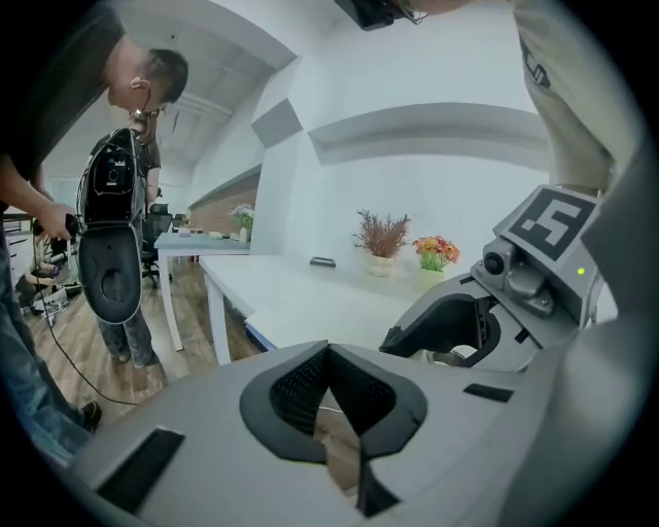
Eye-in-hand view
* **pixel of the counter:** (292,277)
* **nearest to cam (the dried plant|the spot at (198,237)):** The dried plant.
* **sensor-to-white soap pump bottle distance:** Not in this picture.
